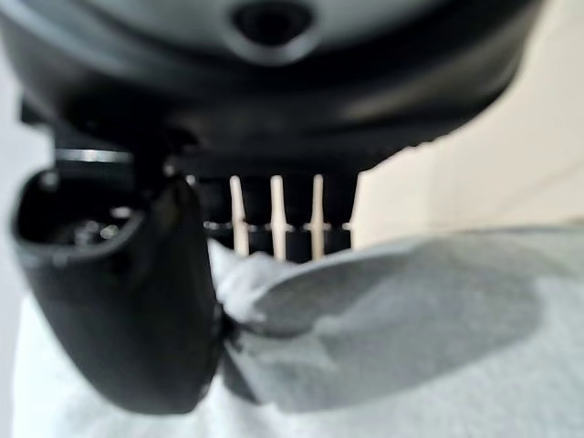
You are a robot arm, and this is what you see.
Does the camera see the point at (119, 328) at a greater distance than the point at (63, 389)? No.
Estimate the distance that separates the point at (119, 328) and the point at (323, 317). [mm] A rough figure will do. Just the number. 68
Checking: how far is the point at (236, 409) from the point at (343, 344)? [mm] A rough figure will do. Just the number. 48
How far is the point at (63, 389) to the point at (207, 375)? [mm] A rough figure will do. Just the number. 82
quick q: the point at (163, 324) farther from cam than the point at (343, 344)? No.
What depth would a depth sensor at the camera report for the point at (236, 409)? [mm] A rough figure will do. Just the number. 106
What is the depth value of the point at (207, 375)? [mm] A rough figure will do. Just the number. 99
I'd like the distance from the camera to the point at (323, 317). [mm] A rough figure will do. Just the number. 108
